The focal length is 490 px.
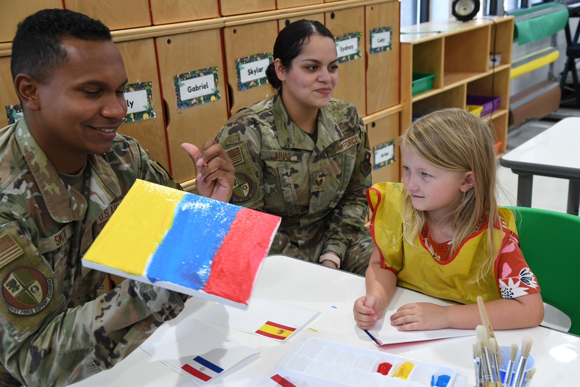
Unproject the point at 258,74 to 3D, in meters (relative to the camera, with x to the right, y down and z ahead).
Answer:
(-0.15, -0.56, 2.29)

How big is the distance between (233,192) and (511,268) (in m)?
1.01

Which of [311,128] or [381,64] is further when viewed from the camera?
[381,64]

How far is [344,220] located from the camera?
6.66ft

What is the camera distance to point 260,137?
75.0 inches

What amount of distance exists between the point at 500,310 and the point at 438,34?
2737 millimetres

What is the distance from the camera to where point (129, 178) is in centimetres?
141

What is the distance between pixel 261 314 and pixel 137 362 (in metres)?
0.30

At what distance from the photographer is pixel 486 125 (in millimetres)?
1304

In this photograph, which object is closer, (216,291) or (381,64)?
(216,291)

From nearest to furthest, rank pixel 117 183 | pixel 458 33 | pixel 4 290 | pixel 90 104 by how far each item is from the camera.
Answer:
pixel 4 290 → pixel 90 104 → pixel 117 183 → pixel 458 33

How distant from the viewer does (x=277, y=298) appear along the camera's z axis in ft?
4.08

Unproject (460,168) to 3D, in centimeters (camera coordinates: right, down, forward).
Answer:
(43, -6, 125)

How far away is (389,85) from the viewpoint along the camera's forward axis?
313cm

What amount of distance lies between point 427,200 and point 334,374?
0.54m

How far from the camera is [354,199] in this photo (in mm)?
2094

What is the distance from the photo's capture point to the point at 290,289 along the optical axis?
128 centimetres

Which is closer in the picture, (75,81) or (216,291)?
(216,291)

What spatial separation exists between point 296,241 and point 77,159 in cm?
100

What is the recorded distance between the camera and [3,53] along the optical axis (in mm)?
1518

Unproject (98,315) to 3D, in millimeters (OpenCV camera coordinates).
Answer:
(-377, 239, 963)

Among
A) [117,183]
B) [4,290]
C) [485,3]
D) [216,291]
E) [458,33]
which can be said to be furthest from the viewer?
[485,3]

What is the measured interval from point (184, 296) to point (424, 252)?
65 centimetres
